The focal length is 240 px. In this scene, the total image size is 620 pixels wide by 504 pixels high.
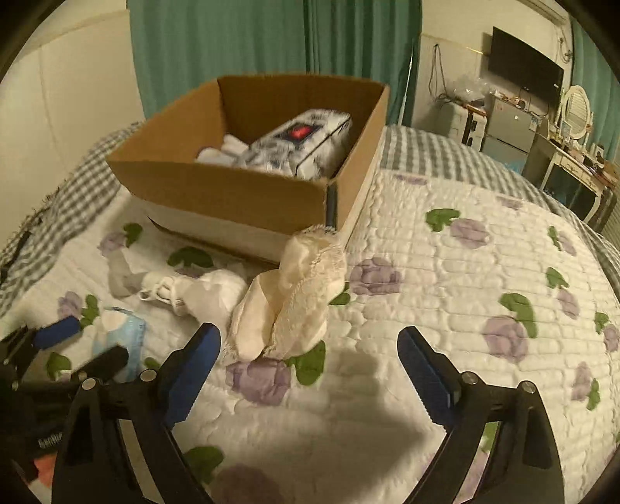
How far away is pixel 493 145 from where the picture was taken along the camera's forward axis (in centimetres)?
112.3

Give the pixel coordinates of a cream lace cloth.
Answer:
[295, 302]

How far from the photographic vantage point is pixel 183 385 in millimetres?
68

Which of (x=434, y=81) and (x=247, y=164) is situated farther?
(x=434, y=81)

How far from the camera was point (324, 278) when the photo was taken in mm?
116

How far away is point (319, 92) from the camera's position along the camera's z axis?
218 mm

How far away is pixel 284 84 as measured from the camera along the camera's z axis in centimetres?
22.1

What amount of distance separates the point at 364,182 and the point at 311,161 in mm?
52

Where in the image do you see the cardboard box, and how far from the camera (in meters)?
(240,194), 0.124 meters

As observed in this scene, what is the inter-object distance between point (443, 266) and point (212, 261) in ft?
0.68

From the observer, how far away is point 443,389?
2.50 inches

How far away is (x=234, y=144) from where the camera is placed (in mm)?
221

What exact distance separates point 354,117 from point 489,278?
0.21 meters

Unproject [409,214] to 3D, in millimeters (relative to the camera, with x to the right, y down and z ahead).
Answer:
(100, -46, 223)

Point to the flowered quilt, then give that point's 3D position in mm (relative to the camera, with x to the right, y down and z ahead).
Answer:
(465,271), at (133, 10, 172)

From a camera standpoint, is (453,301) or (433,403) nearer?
(433,403)

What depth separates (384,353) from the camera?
139 mm

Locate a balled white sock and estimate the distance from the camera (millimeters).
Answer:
[209,291], 143 millimeters

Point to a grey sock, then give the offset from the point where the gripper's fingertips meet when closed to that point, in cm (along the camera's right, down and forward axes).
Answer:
[122, 275], offset (-18.1, -2.2, 4.9)

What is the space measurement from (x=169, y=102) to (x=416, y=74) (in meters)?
1.74

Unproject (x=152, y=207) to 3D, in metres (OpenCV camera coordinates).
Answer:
(-0.141, -0.048, 0.178)

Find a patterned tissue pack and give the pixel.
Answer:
(302,144)

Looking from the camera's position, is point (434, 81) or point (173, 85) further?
point (434, 81)
